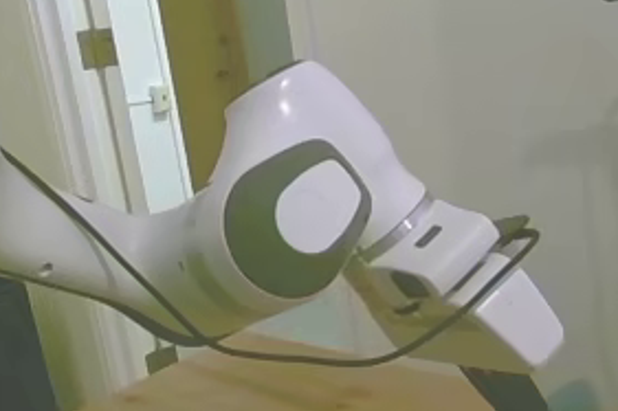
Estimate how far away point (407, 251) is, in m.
0.578
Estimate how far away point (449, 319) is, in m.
0.609
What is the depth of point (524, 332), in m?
0.553
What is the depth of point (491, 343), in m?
0.577
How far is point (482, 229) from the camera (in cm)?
56.2
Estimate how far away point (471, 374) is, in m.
0.666
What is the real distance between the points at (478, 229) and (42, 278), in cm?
27.8
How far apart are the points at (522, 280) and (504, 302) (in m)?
0.020
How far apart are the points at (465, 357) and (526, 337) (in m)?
0.084
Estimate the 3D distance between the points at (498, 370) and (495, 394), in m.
0.051
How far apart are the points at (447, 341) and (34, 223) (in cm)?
29.5
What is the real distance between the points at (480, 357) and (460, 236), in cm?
9.8
